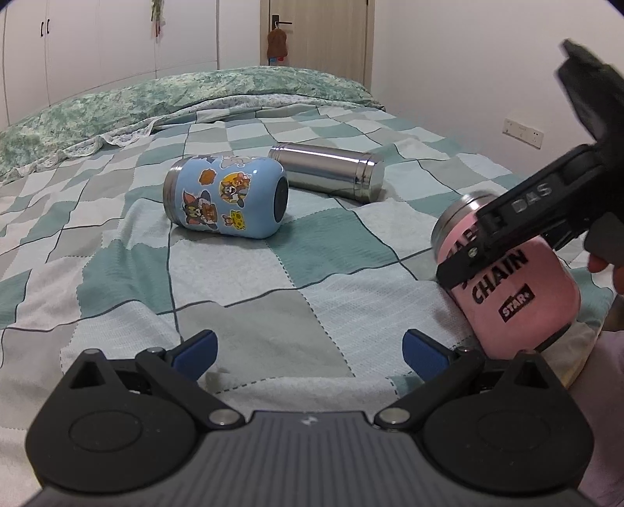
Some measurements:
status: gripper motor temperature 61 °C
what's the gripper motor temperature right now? the gripper motor temperature is 61 °c.
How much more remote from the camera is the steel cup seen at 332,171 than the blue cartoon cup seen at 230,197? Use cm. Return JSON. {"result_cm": 9.7}
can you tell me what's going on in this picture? a gripper is facing a bed with three cups lying on it, while a black tool reaches in from the right toward the pink one.
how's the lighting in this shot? it's soft, fairly even indoor light with no harsh shadows.
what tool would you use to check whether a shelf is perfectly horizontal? a spirit level
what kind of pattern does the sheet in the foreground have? it has a patchwork-style check pattern in green, grey and white.
